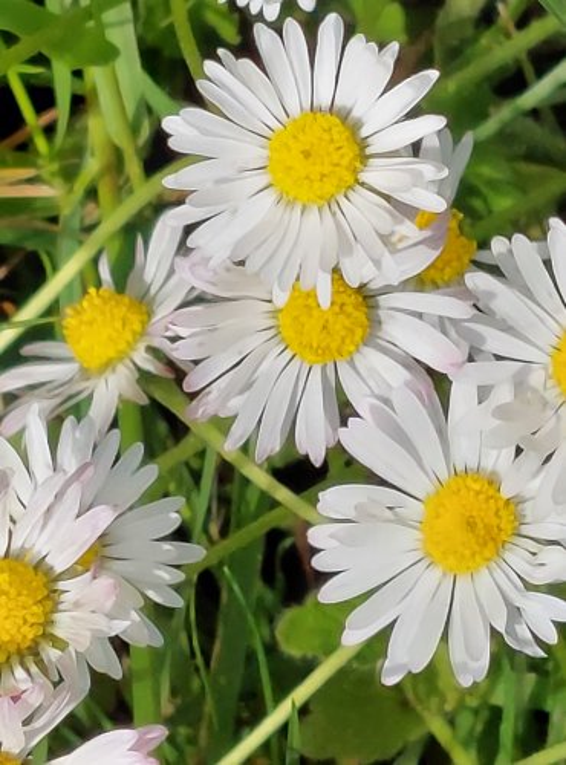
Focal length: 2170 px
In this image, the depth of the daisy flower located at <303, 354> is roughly 166 mm.
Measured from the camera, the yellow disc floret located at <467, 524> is 162 mm away.
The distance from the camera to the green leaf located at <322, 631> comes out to 176 mm.
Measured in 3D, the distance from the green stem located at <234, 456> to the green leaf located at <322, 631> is 16 mm.
